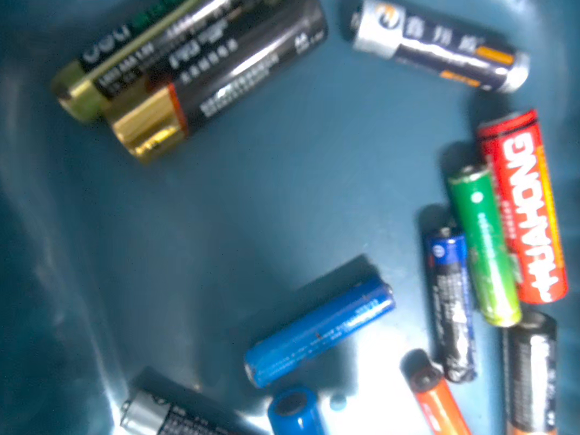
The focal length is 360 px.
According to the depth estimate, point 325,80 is 9.2 centimeters from the camera.
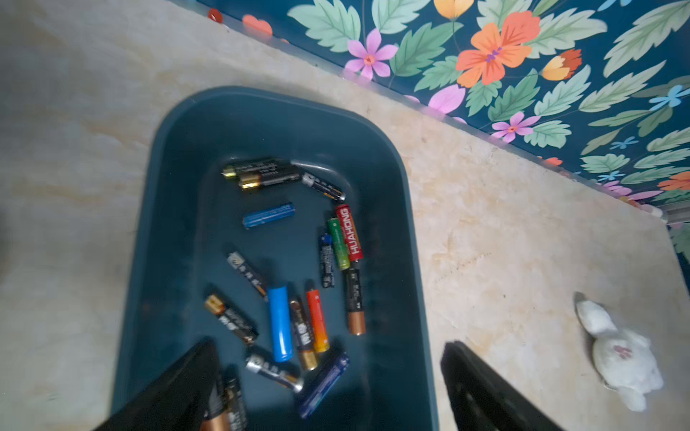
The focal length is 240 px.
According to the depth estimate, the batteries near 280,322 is 17.8 centimeters from the camera.
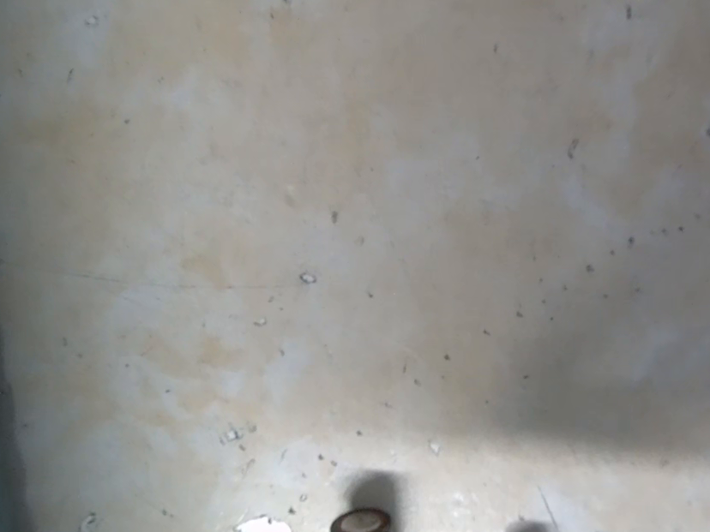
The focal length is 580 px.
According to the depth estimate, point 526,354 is 12.4 centimeters from the camera.
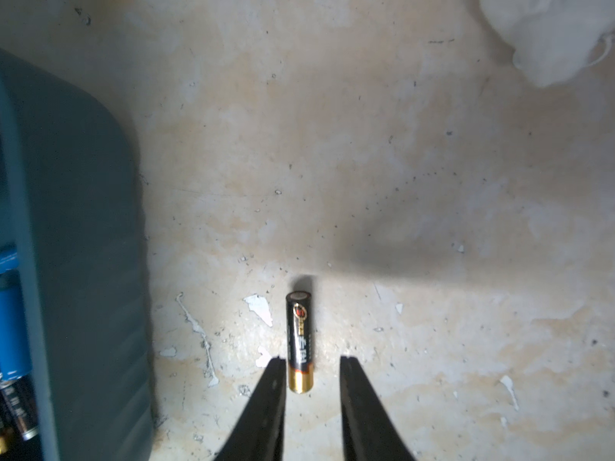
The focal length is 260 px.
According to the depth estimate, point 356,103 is 13.2 centimeters from the camera.
